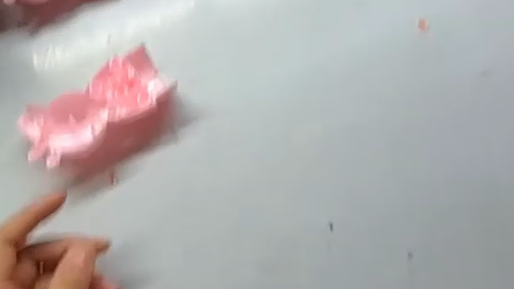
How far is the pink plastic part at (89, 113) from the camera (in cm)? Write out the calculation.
Endpoints: (30, 160), (169, 80)
Actual span ≈ 10.8 cm
Span in pixels = √((169 − 30)² + (160 − 80)²) = 160 px
Focal length ≈ 580 px
Distance = focal length × actual span ÷ span in pixels = 580 × 10.8 ÷ 160 = 39.1 cm
